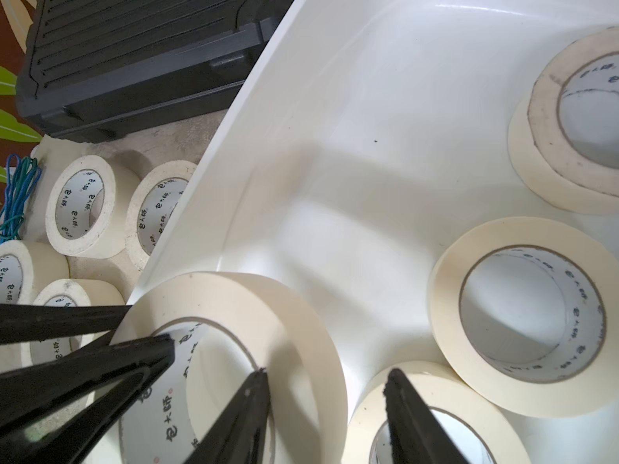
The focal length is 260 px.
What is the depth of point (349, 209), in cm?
25.1
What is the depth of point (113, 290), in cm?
31.1
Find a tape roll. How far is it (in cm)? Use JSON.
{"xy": [535, 302], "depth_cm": 19.8}
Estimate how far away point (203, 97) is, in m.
0.28
